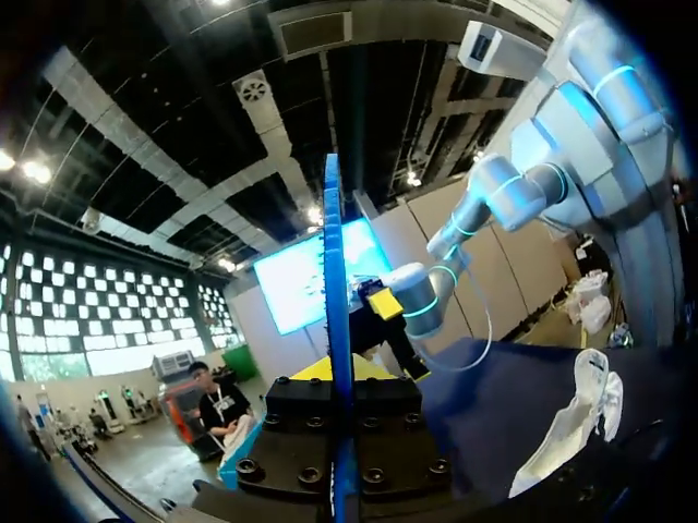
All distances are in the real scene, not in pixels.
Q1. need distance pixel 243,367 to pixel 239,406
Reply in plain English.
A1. Close to 396 cm.

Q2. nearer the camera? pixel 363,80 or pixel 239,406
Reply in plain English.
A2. That's pixel 239,406.

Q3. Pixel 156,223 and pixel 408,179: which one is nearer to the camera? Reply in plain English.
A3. Pixel 156,223, I think.

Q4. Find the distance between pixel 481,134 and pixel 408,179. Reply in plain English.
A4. 288 cm or so.

